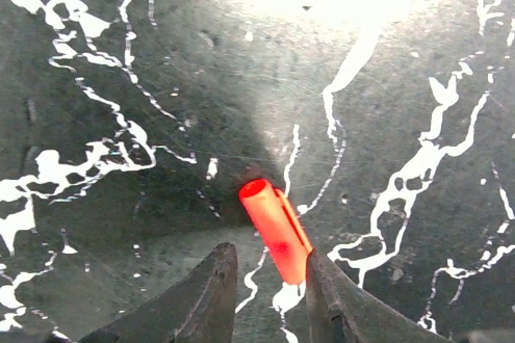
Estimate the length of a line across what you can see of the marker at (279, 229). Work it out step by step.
True span: about 1.4 cm
Edge pixels: (262, 239), (297, 220)
Span in the image = sqrt((297 - 262)^2 + (239 - 220)^2) = 40 px
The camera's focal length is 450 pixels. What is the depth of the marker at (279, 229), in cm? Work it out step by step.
Distance = focal length * true span / span in the image = 450 * 1.4 / 40 = 15.8 cm
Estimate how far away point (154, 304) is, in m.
0.10
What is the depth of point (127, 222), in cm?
15.3
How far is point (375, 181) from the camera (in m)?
0.17
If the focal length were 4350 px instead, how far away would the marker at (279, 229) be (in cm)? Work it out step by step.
Distance = focal length * true span / span in the image = 4350 * 1.4 / 40 = 152.2 cm
